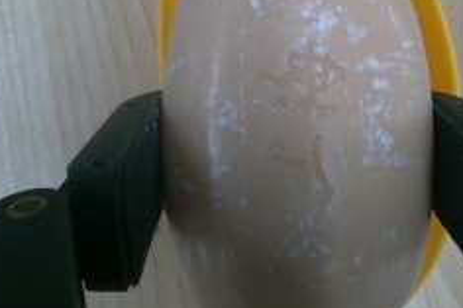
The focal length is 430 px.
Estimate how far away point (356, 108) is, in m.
0.08
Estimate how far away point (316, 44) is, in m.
0.08
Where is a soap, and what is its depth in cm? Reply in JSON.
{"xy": [297, 130], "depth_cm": 7.6}
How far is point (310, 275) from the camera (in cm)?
7.6
